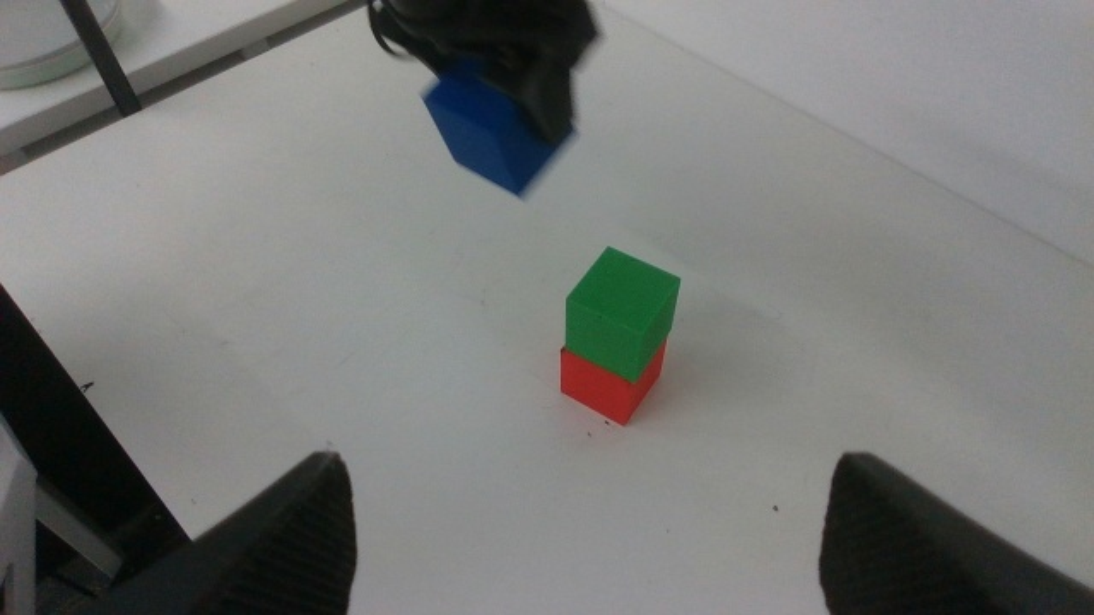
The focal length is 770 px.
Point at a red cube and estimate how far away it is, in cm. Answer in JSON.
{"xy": [605, 380], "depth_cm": 47.8}
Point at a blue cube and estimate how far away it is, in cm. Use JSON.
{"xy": [496, 125], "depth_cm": 35.8}
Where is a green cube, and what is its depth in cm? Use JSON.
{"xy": [623, 306], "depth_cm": 43.8}
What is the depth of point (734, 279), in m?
0.595
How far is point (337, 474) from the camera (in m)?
0.111
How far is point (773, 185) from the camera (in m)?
0.664
